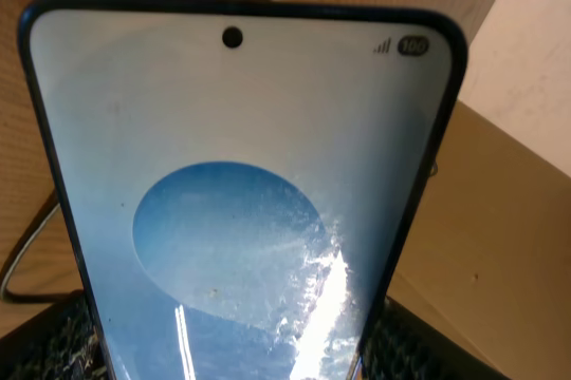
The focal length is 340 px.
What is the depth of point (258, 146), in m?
0.066
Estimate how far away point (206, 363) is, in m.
0.095
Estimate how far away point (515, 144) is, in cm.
79.0
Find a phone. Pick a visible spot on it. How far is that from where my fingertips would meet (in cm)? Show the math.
Where the fingertips would meet: at (232, 311), depth ~ 9.5 cm
Phone: at (243, 117), depth ~ 6.3 cm
Forward = object depth - fingertip depth = 6.3 - 9.5 = -3.2 cm
Right of the fingertips ~ 0.2 cm
Down from the fingertips ~ -4.7 cm
Total distance = sqrt(forward**2 + right**2 + down**2) = sqrt((-3.2)**2 + 0.2**2 + (-4.7)**2) = 5.7 cm
